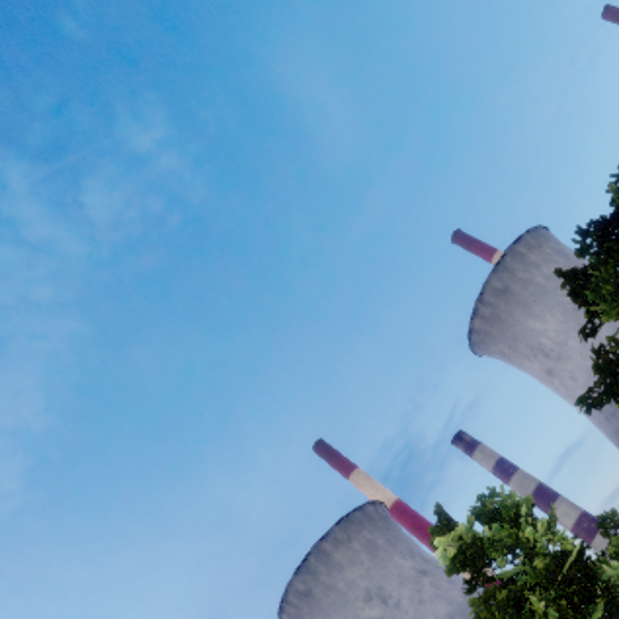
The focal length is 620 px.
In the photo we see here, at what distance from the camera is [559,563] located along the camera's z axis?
47.3 feet

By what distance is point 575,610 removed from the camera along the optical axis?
530 inches

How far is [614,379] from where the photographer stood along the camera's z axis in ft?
52.2

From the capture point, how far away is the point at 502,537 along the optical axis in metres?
14.7

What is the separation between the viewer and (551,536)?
1424 cm

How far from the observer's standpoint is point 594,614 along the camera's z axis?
500 inches

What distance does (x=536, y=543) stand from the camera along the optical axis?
1437 cm

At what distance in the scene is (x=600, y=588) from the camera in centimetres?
1333

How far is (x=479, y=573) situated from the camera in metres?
14.8
